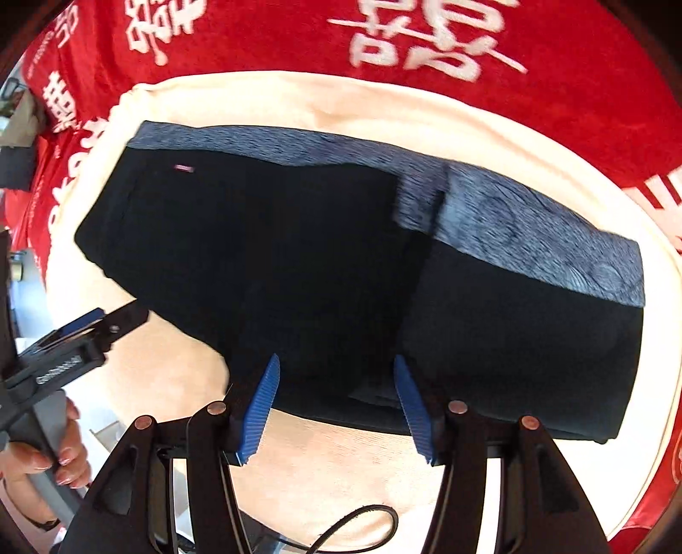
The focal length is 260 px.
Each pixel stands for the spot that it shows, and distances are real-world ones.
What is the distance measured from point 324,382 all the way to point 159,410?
19.7cm

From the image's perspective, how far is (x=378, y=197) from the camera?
0.175 meters

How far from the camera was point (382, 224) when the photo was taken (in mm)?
171

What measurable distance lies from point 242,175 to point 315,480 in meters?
0.267

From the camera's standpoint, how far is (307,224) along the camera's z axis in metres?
0.184

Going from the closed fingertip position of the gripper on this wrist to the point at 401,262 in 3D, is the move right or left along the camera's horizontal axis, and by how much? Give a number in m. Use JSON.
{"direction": "right", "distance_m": 0.041}

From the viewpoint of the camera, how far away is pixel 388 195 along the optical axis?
0.568 ft

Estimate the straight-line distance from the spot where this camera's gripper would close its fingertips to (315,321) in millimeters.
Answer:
43

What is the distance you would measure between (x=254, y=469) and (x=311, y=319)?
148mm

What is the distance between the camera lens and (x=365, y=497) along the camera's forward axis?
0.155m

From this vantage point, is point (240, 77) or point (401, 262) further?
point (240, 77)

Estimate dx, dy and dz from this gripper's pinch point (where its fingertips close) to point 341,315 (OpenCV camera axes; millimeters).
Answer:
(3, -18, 35)

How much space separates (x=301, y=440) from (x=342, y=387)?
2.57 inches

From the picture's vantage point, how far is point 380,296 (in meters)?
0.159

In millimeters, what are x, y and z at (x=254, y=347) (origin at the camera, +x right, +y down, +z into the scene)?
(-58, 44, 179)

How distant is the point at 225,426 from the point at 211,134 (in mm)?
283

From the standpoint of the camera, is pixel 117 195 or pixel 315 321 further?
pixel 117 195

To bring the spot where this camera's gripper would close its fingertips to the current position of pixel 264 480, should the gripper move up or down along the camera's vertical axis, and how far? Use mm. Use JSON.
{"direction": "down", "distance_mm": 133}

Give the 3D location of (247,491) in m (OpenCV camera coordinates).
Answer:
(-0.082, 0.192, 0.178)

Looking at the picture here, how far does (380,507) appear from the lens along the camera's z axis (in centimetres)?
14.9

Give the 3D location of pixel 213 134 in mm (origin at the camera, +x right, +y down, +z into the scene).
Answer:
(-131, -164, 227)

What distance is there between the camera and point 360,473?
0.160 m

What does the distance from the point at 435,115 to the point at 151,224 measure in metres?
0.303

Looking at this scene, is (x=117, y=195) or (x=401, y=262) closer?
(x=401, y=262)

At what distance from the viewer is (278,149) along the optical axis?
0.682ft
